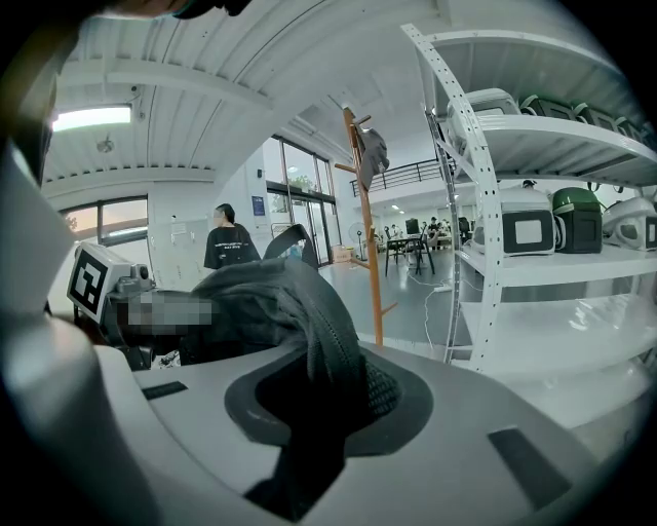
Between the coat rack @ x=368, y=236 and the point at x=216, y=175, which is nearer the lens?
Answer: The coat rack @ x=368, y=236
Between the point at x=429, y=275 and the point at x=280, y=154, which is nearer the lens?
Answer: The point at x=429, y=275
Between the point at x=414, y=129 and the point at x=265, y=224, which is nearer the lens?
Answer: The point at x=265, y=224
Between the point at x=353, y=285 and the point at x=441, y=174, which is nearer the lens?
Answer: The point at x=441, y=174
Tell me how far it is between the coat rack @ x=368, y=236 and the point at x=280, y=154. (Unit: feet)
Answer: 16ft
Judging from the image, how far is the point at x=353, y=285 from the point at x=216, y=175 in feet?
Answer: 11ft
